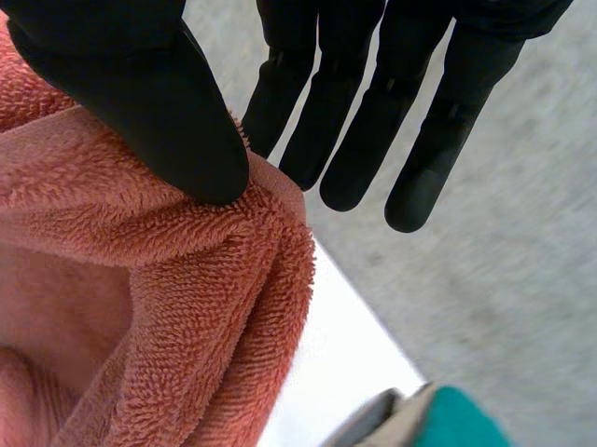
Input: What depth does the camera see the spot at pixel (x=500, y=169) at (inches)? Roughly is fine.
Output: Approximately 23in.
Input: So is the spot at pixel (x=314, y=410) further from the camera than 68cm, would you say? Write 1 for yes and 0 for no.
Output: 0
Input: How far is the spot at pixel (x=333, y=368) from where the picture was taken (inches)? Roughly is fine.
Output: Roughly 20in from the viewpoint.
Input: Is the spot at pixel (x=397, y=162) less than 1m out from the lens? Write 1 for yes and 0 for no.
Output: 1
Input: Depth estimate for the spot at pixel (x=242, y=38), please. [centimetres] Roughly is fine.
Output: 81cm from the camera.
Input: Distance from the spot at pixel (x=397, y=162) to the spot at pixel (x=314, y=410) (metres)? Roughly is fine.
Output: ~0.43m
